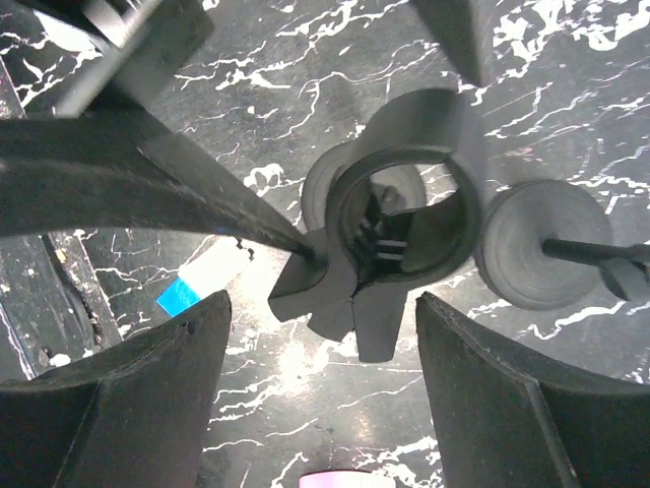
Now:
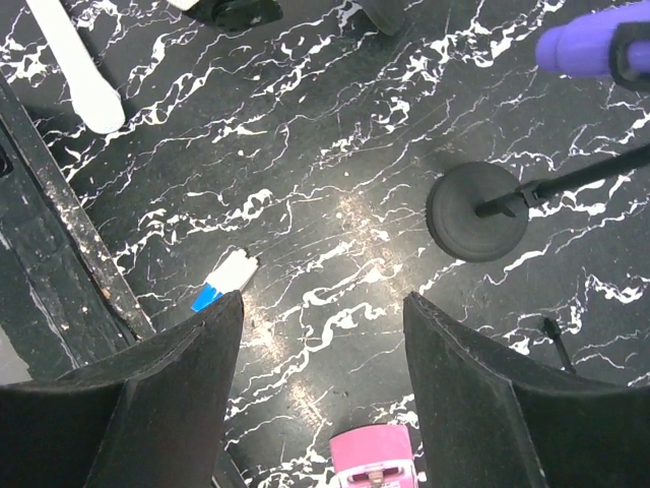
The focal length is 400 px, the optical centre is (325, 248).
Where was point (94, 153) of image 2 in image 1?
[61, 74]
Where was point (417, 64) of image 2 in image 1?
[510, 30]
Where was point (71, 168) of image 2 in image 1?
[29, 89]
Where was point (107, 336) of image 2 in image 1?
[54, 308]
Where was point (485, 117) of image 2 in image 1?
[584, 121]
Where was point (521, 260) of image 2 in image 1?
[581, 316]
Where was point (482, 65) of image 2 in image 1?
[599, 47]
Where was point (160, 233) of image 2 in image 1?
hidden
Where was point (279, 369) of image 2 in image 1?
[256, 387]
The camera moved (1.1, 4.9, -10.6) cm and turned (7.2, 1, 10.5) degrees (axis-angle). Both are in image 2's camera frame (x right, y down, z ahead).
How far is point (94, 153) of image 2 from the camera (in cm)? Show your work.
Match in image 1: (61, 74)
Lens distortion: small
Without the rotation = (61, 74) rotated by (-7.2, -1, -10.5) degrees = (39, 178)
Parallax in x = 39 − 94 = -55 px
Pixels from centre = 39 − 325 = -286 px
Depth = (focal length × move right − pixels from centre × move ahead) / parallax = (400 × 1.1 − (-286) × (-10.6)) / (-55) = (440 − 3031.6) / (-55) = -2591.6 / (-55) = 47.1 cm
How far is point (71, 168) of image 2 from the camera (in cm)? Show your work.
Match in image 1: (29, 89)
Lens distortion: small
Without the rotation = (29, 89) rotated by (-7.2, -1, -10.5) degrees = (9, 198)
Parallax in x = 9 − 71 = -62 px
Pixels from centre = 9 − 325 = -316 px
Depth = (focal length × move right − pixels from centre × move ahead) / parallax = (400 × 1.1 − (-316) × (-10.6)) / (-62) = (440 − 3349.6) / (-62) = -2909.6 / (-62) = 46.9 cm
